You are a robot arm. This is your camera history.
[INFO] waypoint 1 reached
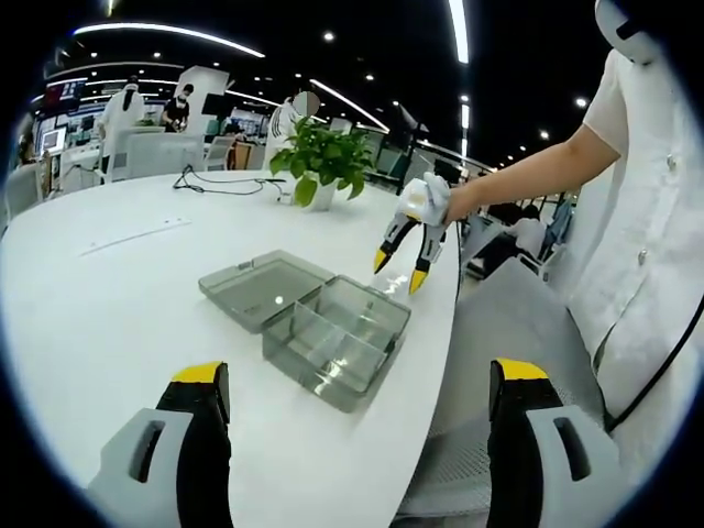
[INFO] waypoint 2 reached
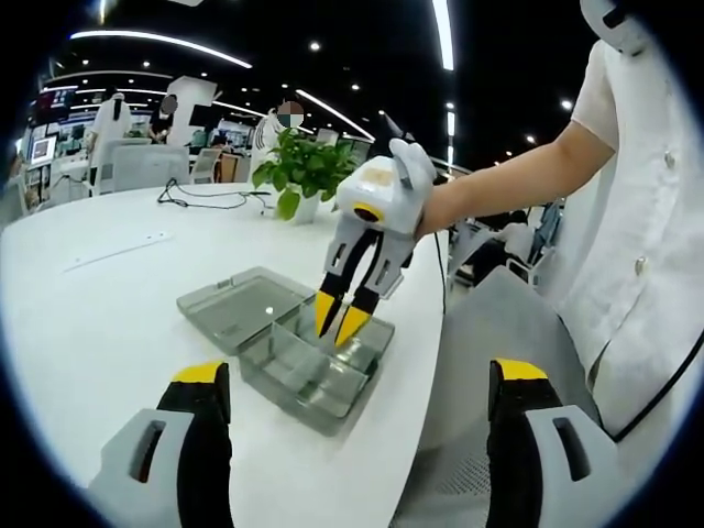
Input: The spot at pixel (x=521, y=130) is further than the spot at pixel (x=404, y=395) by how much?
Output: 2660 millimetres.
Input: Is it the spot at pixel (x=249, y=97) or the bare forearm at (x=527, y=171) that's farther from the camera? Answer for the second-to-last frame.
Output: The spot at pixel (x=249, y=97).
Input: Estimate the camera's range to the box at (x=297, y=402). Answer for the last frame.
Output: 164 millimetres.
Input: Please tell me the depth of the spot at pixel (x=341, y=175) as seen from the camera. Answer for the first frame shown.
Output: 698 millimetres.
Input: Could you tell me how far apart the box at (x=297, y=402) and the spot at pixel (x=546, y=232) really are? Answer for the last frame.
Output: 2871 millimetres.
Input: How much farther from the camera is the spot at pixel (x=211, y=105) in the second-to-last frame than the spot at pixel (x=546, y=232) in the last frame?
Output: 498 millimetres.
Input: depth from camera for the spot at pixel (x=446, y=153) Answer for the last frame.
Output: 4679 millimetres.
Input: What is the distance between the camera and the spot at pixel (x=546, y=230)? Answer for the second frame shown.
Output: 1967 millimetres.
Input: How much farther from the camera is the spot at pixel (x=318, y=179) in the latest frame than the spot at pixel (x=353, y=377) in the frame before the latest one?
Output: 441 millimetres.
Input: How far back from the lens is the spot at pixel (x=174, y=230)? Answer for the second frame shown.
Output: 430 millimetres.
